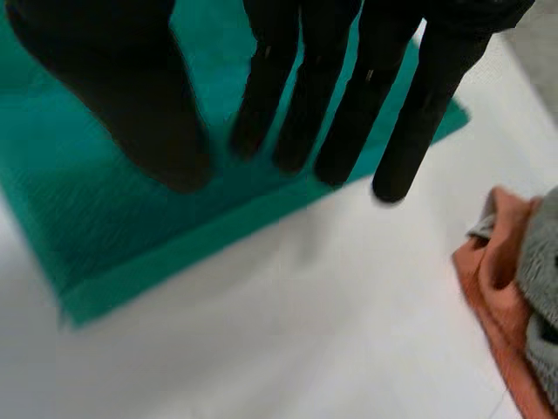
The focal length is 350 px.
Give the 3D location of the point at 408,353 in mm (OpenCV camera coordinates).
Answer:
(88, 98, 226)

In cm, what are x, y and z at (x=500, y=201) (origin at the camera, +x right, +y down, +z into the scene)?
(20.6, -0.5, 31.4)

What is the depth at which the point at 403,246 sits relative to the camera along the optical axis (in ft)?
0.83

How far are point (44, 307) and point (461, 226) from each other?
0.995ft

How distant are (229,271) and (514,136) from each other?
426mm

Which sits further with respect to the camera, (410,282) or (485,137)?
(485,137)

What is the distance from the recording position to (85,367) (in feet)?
0.49

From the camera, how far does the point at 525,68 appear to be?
21.54 inches

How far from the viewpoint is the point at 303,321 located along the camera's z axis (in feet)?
0.65

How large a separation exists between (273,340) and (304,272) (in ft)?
0.14

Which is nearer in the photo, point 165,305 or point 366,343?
point 165,305

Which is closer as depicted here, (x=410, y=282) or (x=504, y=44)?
(x=410, y=282)

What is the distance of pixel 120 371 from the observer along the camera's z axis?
0.503 ft

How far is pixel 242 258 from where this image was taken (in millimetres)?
194

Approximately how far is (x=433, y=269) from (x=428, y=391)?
8.5cm

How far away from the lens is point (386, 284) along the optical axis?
0.23 meters

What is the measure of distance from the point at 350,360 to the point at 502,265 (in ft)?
0.52

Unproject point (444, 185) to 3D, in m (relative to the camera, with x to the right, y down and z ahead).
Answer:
(0.151, -0.019, 0.308)

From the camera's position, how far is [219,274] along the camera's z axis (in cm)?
18.5

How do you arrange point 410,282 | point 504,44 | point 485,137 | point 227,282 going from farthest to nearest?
point 504,44 > point 485,137 > point 410,282 > point 227,282

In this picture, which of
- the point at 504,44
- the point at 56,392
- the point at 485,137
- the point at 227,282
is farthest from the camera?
the point at 504,44

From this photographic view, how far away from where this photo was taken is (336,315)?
21.0 cm

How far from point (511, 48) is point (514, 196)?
36.8 centimetres
